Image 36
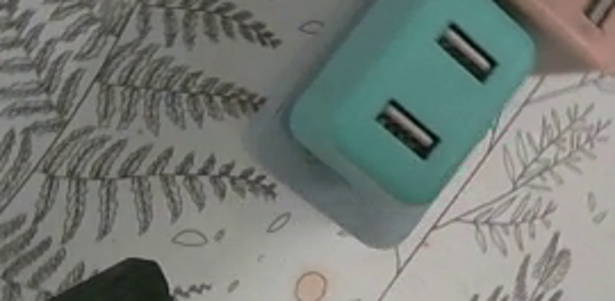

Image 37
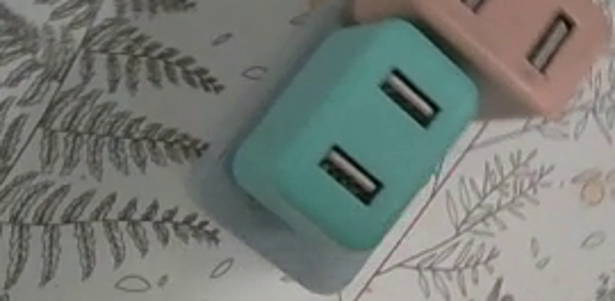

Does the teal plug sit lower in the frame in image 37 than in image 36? Yes
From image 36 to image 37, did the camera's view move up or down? Up
